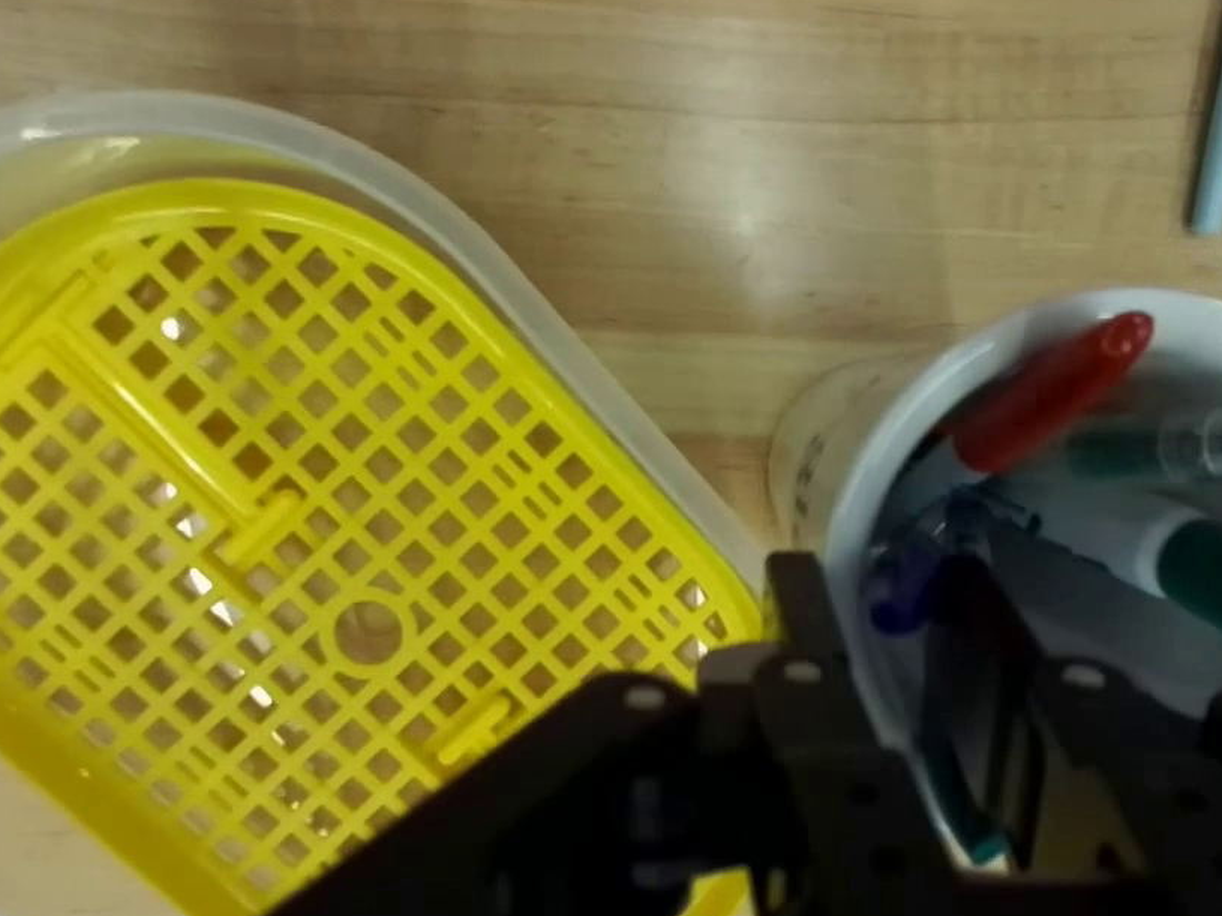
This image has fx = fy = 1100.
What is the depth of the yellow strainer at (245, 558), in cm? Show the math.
Physical size ≈ 16.5 cm
Edge pixels: (20, 767), (501, 323)
Size in the image = √((501 - 20)² + (767 - 323)²) = 655 px
Depth = focal length · physical size / size in the image = 1100 · 16.5 / 655 = 27.7 cm
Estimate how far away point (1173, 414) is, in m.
0.171
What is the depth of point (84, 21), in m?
0.260
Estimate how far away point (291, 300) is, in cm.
26.5
